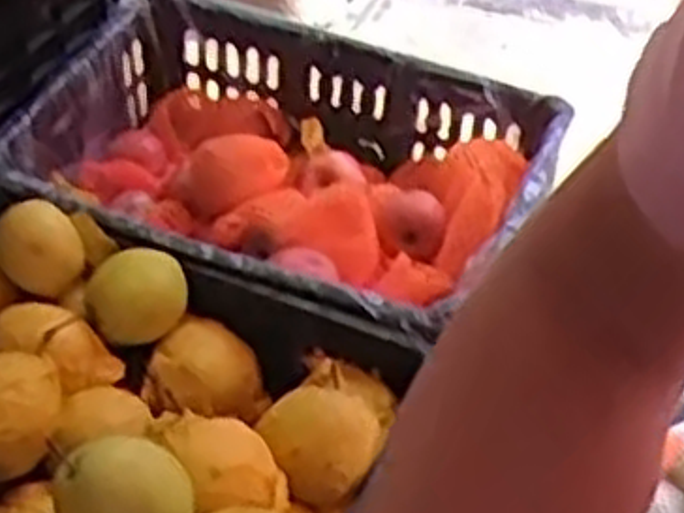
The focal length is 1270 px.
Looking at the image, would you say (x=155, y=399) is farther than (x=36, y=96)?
No

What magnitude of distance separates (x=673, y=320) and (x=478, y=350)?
64 millimetres

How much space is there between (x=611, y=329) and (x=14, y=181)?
925mm

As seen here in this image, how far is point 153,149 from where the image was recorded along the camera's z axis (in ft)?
4.855

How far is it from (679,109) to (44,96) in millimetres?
1104

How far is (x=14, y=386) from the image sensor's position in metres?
1.020

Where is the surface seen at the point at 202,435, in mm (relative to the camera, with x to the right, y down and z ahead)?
(-105, 134, 954)

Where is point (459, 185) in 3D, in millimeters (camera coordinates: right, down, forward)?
(119, -72, 1285)

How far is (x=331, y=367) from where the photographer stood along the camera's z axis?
3.367 ft

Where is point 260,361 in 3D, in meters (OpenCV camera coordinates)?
(-0.074, 0.096, 1.158)

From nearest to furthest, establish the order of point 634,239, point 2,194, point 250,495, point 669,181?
1. point 669,181
2. point 634,239
3. point 250,495
4. point 2,194

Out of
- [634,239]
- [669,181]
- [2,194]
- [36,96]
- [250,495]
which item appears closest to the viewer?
[669,181]

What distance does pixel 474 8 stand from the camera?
8.866 feet

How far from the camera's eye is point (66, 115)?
1.397 metres

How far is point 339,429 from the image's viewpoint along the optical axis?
99.2cm

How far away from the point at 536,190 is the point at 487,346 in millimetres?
847

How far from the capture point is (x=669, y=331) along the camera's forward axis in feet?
1.353

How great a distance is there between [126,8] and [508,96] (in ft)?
1.499

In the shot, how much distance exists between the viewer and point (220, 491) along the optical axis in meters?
0.914

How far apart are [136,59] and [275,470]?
0.680 metres

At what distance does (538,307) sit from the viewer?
41.5cm

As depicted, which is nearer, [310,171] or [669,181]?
[669,181]

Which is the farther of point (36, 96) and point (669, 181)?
point (36, 96)
